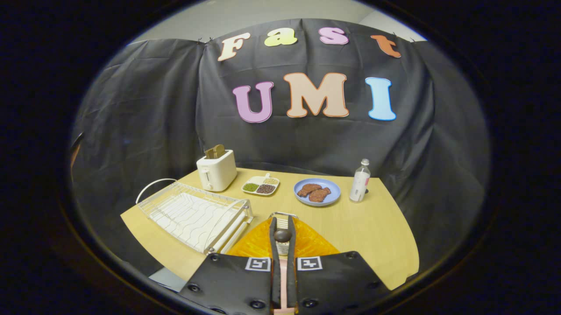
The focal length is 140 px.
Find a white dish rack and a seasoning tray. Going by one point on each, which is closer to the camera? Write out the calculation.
White dish rack: at (203, 217), depth ≈ 42.7 cm
Seasoning tray: at (260, 180), depth ≈ 71.8 cm
Comparison: 42.7 < 71.8
Answer: white dish rack
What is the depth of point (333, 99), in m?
0.686
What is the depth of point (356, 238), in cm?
33.0
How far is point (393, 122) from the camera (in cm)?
60.6
